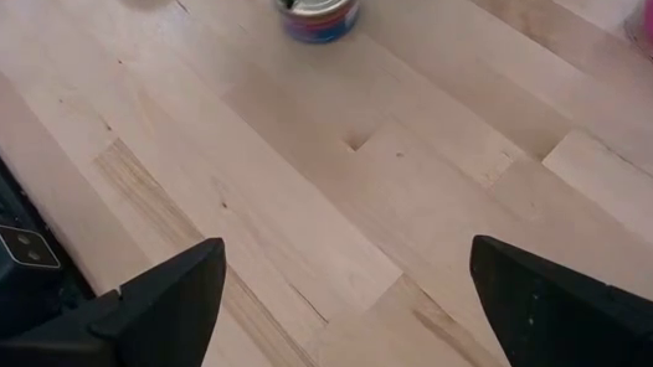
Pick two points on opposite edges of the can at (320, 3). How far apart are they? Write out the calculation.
Physical span ≈ 7.3 cm
Opposite edges: (277, 3), (358, 3)
Span in pixels = 358 − 277 = 81 px
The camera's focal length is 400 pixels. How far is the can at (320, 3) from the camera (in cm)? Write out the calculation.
Distance from the camera = focal length × physical span ÷ span in pixels = 400 × 7.3 ÷ 81 = 36.0 cm
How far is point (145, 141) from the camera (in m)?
0.375
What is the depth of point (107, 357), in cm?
5.6
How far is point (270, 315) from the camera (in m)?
0.306
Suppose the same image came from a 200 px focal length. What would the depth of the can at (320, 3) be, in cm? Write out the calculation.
Distance from the camera = focal length × physical span ÷ span in pixels = 200 × 7.3 ÷ 81 = 18.0 cm
